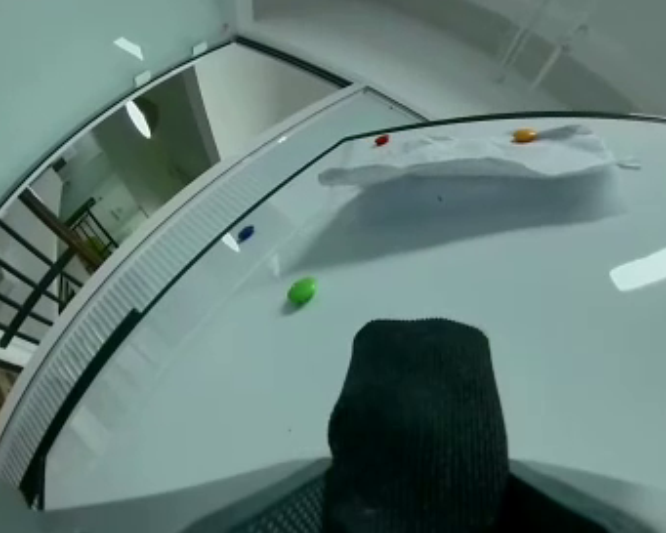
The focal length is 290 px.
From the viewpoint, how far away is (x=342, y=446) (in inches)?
3.44

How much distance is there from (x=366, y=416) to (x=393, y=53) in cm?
175.9

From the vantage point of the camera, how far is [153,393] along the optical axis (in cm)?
23.8

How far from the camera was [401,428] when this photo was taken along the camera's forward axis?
80 millimetres

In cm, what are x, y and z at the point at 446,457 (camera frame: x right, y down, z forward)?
(3.0, 5.5, 6.9)

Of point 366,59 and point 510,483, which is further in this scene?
point 366,59

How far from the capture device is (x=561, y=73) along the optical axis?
1.28m

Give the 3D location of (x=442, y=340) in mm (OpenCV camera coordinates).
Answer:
(37, 25, 94)

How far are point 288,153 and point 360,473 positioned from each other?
1065 millimetres

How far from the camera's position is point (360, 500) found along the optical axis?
0.234ft

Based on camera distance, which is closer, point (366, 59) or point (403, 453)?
point (403, 453)

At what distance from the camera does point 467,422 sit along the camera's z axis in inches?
2.96

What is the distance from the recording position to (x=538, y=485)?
0.05 metres

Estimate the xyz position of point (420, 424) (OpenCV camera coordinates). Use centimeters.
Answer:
(2.5, 4.8, 7.8)

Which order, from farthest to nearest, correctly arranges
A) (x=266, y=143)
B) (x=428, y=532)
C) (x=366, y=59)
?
(x=366, y=59) → (x=266, y=143) → (x=428, y=532)

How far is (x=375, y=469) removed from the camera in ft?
0.25

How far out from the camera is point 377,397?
0.294 ft

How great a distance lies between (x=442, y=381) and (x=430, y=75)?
1.64 metres

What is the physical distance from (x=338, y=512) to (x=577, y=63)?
2.23m

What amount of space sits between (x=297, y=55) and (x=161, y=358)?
1568 millimetres

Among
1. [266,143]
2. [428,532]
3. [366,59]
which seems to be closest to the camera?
[428,532]

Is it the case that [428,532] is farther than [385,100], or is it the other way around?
[385,100]

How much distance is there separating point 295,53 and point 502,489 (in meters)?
1.76
